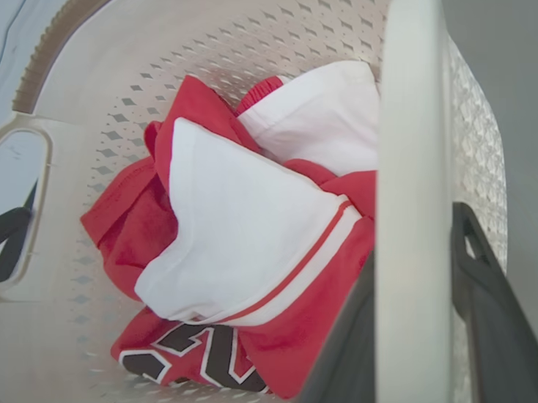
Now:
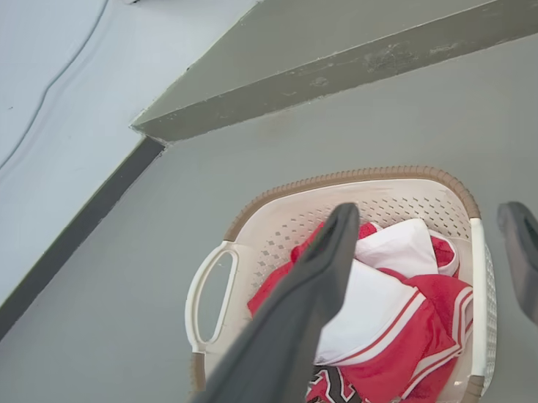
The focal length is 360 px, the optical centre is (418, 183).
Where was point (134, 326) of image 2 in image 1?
hidden
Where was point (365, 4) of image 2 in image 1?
out of view
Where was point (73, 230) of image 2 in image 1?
hidden
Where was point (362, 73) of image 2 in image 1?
out of view
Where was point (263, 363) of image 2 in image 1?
on the gripper
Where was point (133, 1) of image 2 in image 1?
out of view
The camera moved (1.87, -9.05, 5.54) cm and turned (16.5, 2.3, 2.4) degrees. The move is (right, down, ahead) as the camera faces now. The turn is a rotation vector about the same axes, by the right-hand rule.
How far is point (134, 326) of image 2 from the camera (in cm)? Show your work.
In image 1: hidden, so can't triangulate
Depth by eye ≈ 59.9 cm
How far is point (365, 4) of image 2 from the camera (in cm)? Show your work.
In image 1: out of view, so can't triangulate
Depth by eye ≈ 60.7 cm
